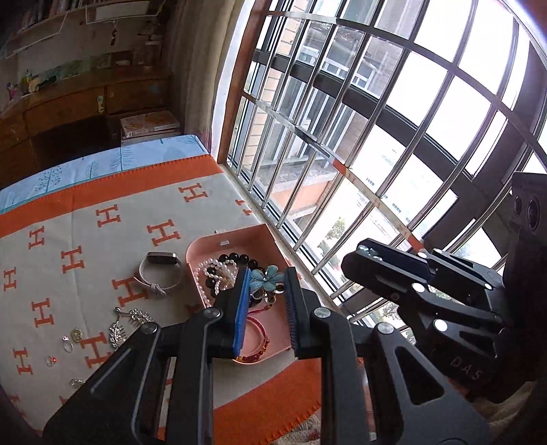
**What depth does the camera see the spot at column 438, row 181 at (meters)? Reply in plain English.**
Around 0.36 m.

**When you look at this photo, can you tell me which of the two, the spot at column 321, row 263 or the spot at column 153, row 176, is positioned farther away from the camera that took it? Reply in plain English.**
The spot at column 321, row 263 is the more distant one.

**What distance is the spot at column 400, row 60 from the camera at (meters)? Reply in plain English.**
Depth: 0.32 m.

**How far into the scene is the spot at column 411, row 269, counting from the camera (meters)? Reply in plain English.**
Depth: 0.10 m.

**Next: depth of the spot at column 316, row 287 minus depth of the spot at column 180, row 359. In meters, please. Reply in plain English.**
It's 0.68 m deeper.

**How far from the spot at column 316, row 287 is the spot at column 321, row 263 (meters)? Reply in plain English.**
It's about 0.10 m.

